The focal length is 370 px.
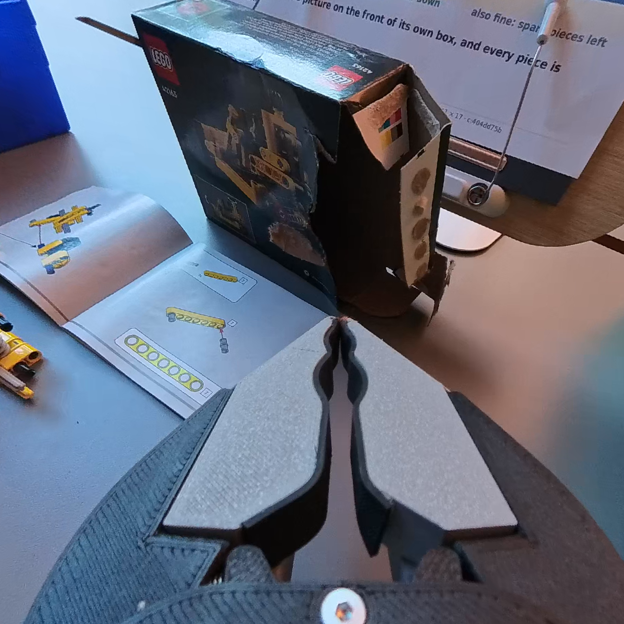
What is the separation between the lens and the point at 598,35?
7.24 inches

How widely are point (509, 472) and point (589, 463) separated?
0.15 m

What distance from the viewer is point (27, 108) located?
1.192ft

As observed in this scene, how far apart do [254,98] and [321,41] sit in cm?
3.8

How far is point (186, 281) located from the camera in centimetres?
25.3

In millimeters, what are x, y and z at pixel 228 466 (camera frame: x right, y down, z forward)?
(-17, 32, 74)

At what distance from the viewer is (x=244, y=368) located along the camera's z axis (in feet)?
0.68

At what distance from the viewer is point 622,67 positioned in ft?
0.59

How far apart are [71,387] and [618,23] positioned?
1.046 feet

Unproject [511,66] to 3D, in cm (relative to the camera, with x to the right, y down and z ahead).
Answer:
(10.6, -12.6, 20.4)

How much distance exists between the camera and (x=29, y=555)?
147 millimetres

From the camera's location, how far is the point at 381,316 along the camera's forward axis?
0.24 meters

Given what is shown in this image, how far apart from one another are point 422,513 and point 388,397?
0.03 m

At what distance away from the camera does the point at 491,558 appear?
2.10 inches

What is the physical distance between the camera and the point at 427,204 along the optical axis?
0.542ft

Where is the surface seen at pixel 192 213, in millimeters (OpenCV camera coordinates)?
(-91, -73, 312)
